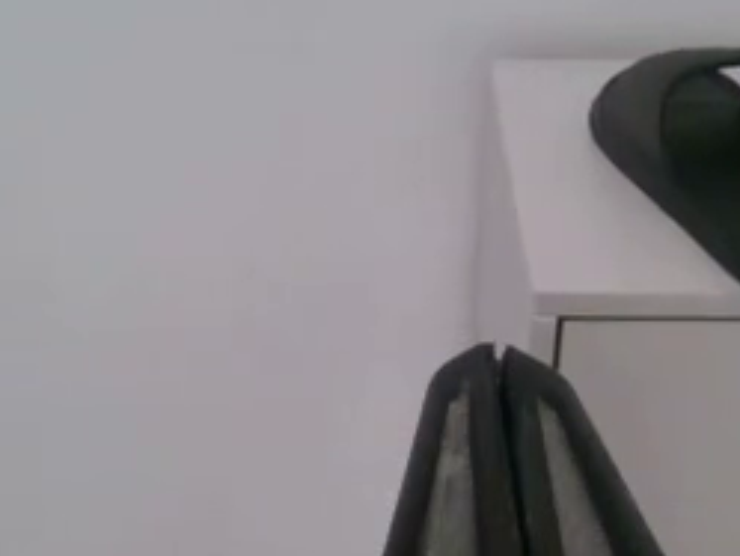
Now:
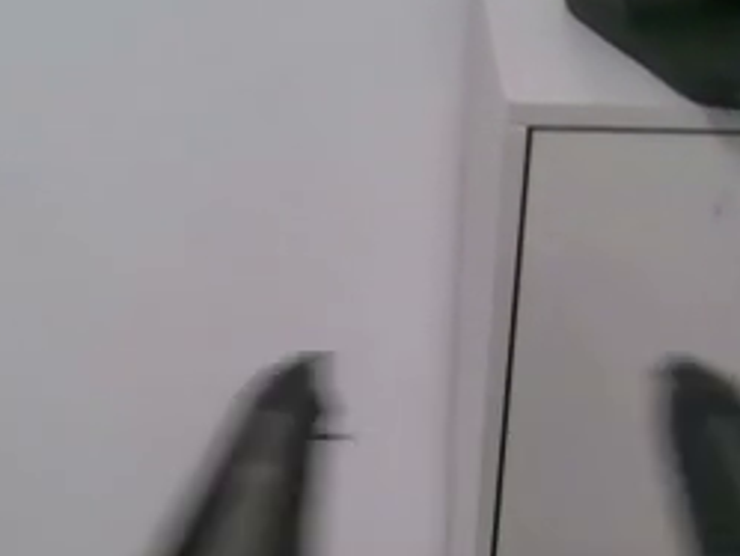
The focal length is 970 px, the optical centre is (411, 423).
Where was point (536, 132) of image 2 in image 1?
[567, 321]
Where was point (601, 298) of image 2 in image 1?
[638, 489]
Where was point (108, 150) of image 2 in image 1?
[98, 259]
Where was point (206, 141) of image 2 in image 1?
[203, 249]
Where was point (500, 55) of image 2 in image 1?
[524, 217]
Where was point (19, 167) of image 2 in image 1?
[4, 277]
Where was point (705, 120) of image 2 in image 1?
out of view
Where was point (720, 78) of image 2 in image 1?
out of view
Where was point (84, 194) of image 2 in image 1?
[74, 303]
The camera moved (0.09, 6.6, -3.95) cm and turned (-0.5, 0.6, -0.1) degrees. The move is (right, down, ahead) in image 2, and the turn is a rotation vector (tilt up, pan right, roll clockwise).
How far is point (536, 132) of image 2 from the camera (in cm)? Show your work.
In image 1: (567, 321)
Lens distortion: small
Corrected for the turn = (567, 321) rotated by (0.5, -0.6, 0.1) degrees = (557, 313)
Parallax in y = 313 - 132 = 181 px
Pixels from centre = 313 - 423 = -110 px
Depth = (focal length · move down - pixels from centre · move ahead) / parallax = (970 · 6.6 - (-110) · (-3.95)) / 181 = (6402 - 434.5) / 181 = 5967.5 / 181 = 33.0 cm
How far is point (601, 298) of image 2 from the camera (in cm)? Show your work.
In image 1: (638, 489)
Lens distortion: small
Corrected for the turn = (638, 489) rotated by (0.5, -0.6, 0.1) degrees = (627, 481)
Parallax in y = 481 - 298 = 183 px
Pixels from centre = 481 - 423 = 58 px
Depth = (focal length · move down - pixels from centre · move ahead) / parallax = (970 · 6.6 - 58 · (-3.95)) / 183 = (6402 - (-229.1)) / 183 = 6631.1 / 183 = 36.2 cm
